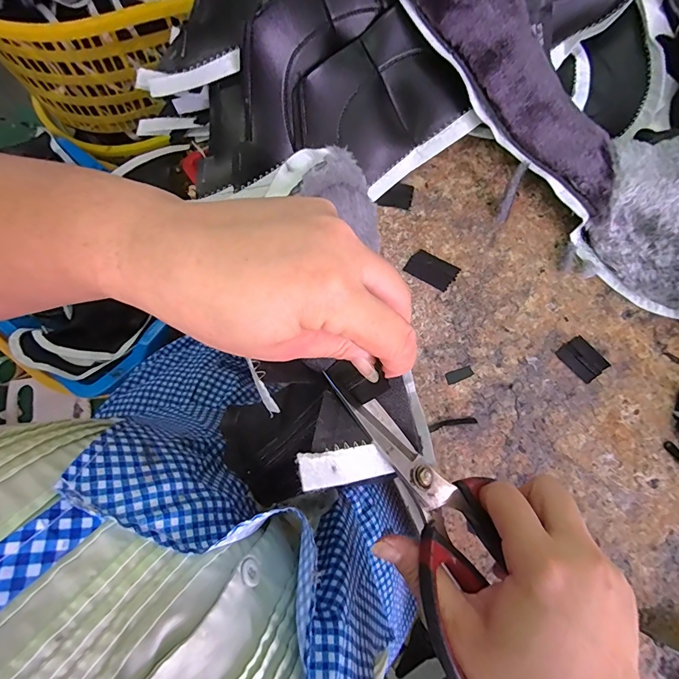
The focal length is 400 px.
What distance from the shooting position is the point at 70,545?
16.1 centimetres

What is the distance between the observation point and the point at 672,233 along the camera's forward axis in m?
0.363

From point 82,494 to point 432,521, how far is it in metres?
0.169

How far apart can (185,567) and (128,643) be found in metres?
0.033

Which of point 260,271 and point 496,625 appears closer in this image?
point 260,271

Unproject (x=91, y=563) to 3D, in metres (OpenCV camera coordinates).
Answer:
(-0.103, 0.093, 0.165)

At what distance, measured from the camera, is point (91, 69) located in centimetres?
77.8

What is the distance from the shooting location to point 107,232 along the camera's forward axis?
0.145 meters

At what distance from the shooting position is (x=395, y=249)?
15.16 inches

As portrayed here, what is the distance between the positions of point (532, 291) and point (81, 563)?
14.98 inches

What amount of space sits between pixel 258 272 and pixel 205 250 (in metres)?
0.022

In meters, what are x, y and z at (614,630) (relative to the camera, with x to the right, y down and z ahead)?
(0.123, 0.130, 0.178)

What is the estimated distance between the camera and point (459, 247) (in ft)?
1.261

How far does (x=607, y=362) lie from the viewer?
352mm

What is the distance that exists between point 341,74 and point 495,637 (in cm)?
41.6

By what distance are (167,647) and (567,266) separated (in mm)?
401

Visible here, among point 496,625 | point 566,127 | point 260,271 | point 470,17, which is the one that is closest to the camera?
point 260,271

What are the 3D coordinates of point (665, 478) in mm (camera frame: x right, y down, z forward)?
(272, 116, 332)

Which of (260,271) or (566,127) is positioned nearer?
(260,271)

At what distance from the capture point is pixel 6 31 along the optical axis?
0.665 meters

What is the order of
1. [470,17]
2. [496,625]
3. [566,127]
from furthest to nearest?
[566,127] > [470,17] > [496,625]

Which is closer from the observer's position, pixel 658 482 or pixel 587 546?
pixel 587 546

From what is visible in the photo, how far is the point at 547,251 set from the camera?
1.251 ft
